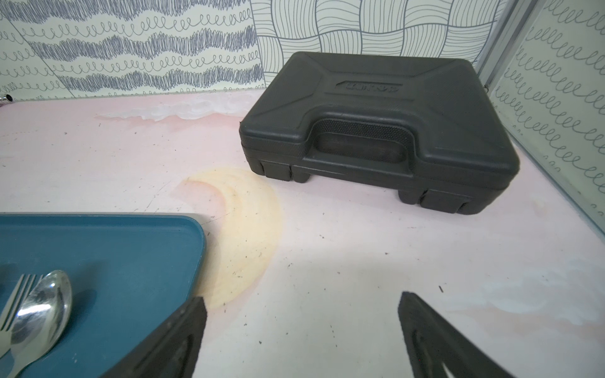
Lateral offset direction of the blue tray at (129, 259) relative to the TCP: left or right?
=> left
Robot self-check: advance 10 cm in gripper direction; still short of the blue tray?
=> no
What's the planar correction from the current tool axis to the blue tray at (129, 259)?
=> 15.5 cm to the left, then 5.3 cm down
